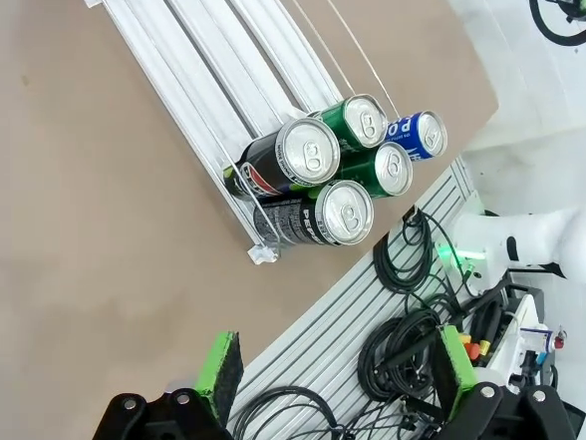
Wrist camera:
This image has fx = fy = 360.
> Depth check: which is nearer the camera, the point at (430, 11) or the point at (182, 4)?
The point at (182, 4), it seems.
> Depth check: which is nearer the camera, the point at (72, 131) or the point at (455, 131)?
The point at (72, 131), it seems.
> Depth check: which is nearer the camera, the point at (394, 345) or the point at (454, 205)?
The point at (394, 345), it seems.
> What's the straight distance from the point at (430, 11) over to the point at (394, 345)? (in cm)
About 68.5 centimeters.
